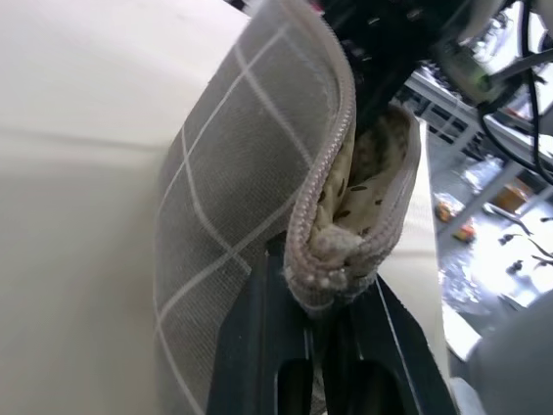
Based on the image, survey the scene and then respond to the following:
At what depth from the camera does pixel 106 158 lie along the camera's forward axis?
0.216 metres

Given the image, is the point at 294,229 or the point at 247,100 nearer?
the point at 294,229

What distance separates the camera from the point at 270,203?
0.347ft

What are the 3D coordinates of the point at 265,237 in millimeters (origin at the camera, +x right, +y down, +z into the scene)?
(-3, 8, 103)

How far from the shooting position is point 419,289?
276 mm

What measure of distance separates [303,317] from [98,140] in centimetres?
20.1

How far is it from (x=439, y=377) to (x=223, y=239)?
7.0 cm

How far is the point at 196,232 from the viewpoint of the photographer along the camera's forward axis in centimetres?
12.7

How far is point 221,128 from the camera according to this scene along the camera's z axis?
0.445 feet

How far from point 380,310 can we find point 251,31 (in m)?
0.117

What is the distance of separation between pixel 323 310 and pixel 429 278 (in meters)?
0.256

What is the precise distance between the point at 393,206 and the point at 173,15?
16.36 inches

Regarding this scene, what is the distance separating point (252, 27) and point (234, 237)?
82mm

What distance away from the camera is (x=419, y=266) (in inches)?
11.69

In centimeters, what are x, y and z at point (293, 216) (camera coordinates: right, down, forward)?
(0.3, 0.2, 7.0)

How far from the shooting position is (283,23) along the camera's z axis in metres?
0.123

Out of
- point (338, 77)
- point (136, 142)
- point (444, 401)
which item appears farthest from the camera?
point (136, 142)

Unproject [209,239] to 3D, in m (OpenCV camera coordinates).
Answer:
(-0.021, 0.010, 0.119)

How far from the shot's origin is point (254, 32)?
0.138m

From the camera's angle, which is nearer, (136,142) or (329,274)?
(329,274)

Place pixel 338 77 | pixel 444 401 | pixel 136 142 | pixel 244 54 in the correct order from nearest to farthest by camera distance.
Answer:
pixel 444 401 < pixel 338 77 < pixel 244 54 < pixel 136 142

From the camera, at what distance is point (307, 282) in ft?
0.203
